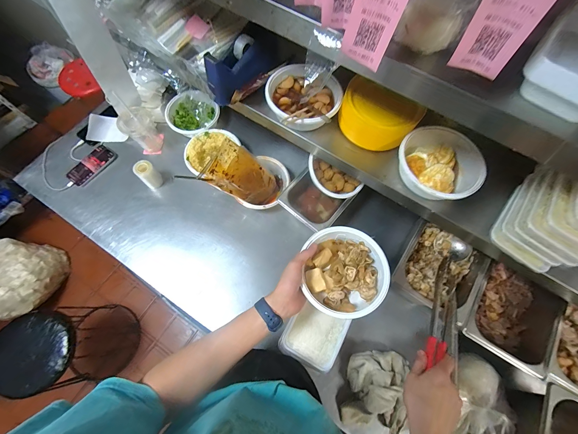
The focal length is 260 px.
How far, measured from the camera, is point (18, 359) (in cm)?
85.2

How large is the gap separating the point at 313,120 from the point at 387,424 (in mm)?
698

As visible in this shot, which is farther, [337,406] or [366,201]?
[366,201]

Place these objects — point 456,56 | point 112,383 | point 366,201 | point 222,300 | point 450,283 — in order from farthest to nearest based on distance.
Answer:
point 366,201 > point 222,300 > point 450,283 > point 112,383 > point 456,56

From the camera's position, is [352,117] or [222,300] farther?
[222,300]

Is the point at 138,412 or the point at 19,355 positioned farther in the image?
the point at 19,355

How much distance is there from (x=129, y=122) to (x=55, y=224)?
144.2cm

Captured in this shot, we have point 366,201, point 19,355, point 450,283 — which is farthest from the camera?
point 19,355

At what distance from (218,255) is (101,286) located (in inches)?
45.64

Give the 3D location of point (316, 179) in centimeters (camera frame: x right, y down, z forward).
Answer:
(7.3, -10.0, 69.3)

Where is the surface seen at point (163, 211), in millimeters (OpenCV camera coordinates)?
(-368, -17, 758)

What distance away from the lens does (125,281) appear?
1475 millimetres

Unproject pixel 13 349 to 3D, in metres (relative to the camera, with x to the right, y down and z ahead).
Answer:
(-0.923, 0.444, 0.864)

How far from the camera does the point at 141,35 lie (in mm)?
648

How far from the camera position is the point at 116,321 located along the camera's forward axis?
4.355 ft

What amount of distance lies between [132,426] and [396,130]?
0.656m

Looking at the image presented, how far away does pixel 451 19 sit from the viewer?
1.000 ft

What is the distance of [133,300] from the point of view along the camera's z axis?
55.47 inches

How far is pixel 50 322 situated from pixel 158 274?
0.590 metres

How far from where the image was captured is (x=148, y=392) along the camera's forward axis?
0.363 metres

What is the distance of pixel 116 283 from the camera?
1464 millimetres

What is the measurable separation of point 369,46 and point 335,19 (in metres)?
0.060

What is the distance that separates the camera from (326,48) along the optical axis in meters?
0.376
